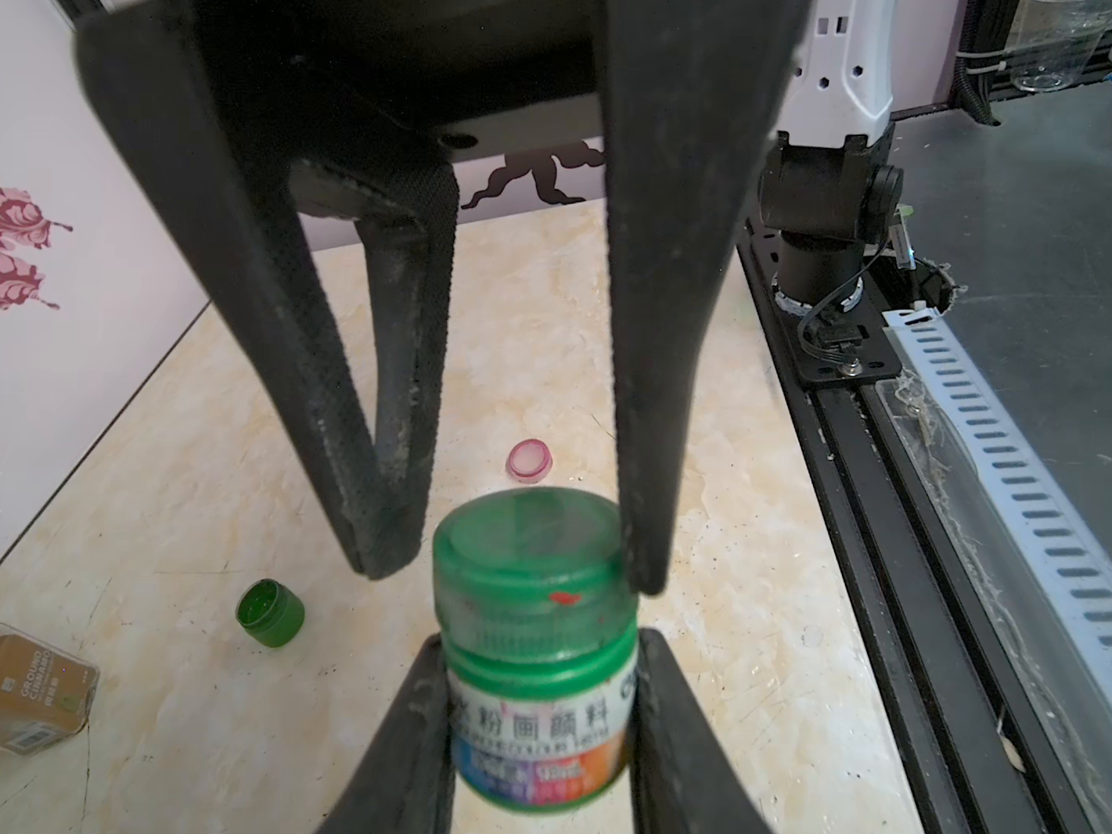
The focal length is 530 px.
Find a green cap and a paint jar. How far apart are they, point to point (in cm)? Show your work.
Green cap: at (270, 610), depth ≈ 34.7 cm
Paint jar: at (536, 604), depth ≈ 7.3 cm
Gap in the image plane ≈ 21.2 cm
Depth gap = 34.7 - 7.3 = 27.4 cm
Distance = √(gap in the image plane² + depth gap²) = √(21.2² + 27.4²) = 34.6 cm
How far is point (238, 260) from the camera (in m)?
0.07
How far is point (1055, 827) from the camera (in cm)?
22.7
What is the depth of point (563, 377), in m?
0.48
